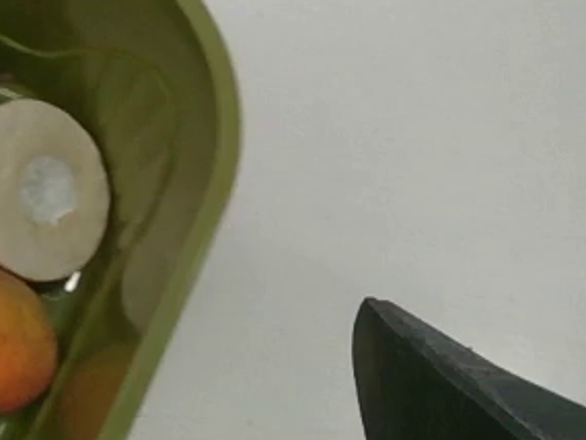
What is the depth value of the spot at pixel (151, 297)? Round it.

29 centimetres

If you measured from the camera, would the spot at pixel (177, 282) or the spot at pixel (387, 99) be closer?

The spot at pixel (177, 282)

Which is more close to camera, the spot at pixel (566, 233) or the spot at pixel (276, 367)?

The spot at pixel (276, 367)

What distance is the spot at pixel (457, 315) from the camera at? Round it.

50 centimetres

